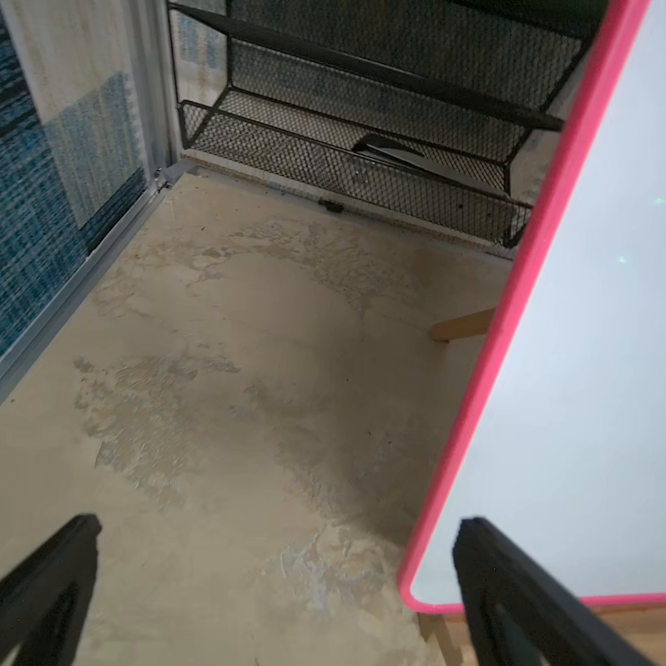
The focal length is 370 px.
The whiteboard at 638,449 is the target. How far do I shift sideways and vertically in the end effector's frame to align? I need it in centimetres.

14.3cm to the right, 2.2cm down

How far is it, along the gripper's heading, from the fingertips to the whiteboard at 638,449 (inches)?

about 2.0in

